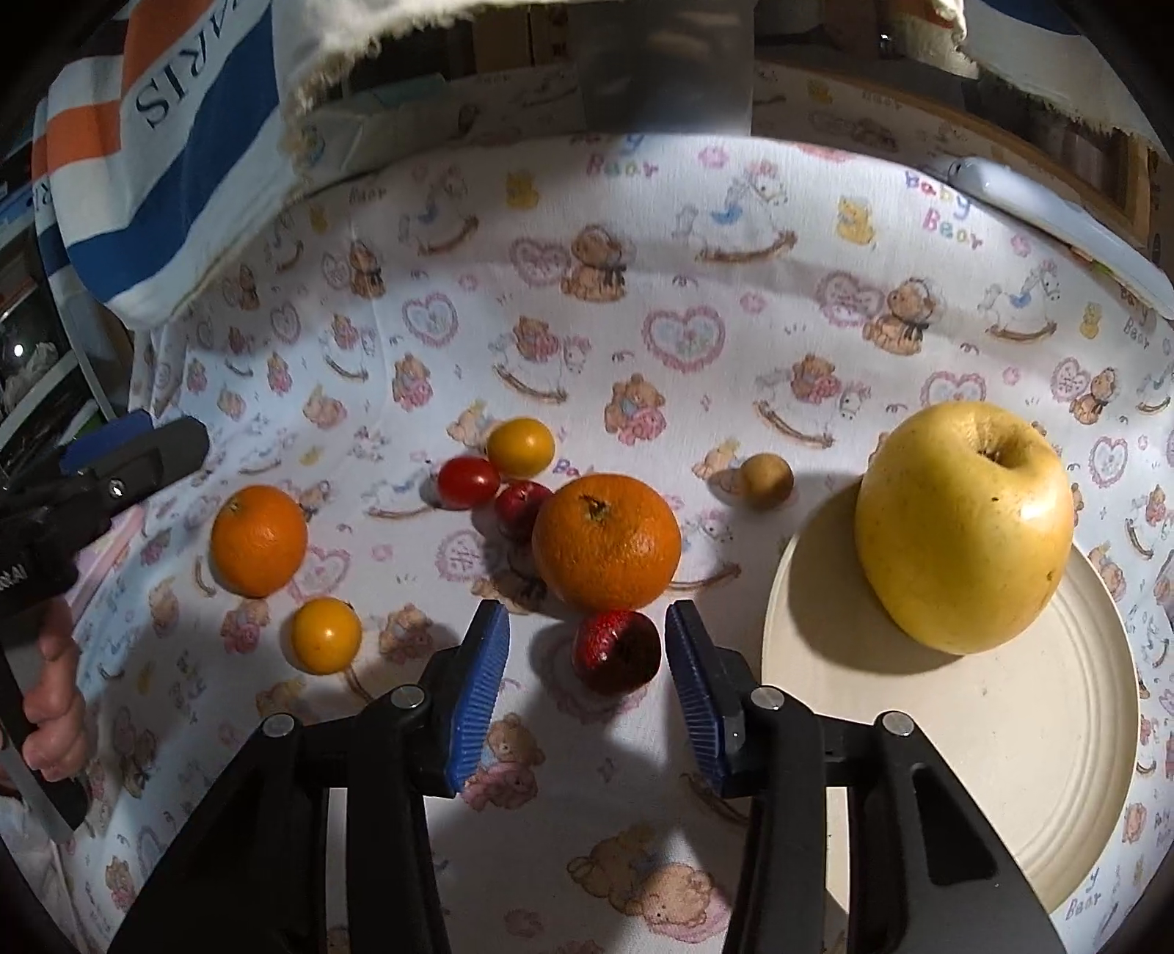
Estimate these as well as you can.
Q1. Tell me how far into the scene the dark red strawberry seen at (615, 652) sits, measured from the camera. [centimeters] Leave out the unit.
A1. 12.4

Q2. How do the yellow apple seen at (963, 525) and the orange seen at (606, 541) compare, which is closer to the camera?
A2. yellow apple

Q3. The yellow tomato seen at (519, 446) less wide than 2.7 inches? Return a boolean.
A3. True

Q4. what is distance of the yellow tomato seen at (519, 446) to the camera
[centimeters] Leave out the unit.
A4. 19.2

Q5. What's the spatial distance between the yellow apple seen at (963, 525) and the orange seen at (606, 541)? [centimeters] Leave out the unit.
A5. 10.5

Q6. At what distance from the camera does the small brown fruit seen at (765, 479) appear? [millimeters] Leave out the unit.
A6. 172

